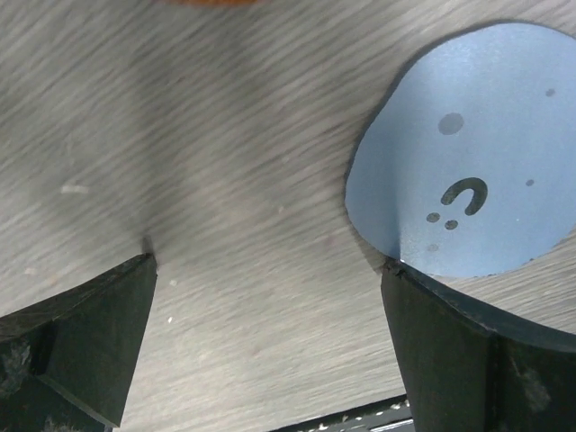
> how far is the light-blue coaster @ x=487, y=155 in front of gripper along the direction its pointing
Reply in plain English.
Something like 0.010m.
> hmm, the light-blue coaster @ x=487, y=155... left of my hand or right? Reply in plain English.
Easy: right.
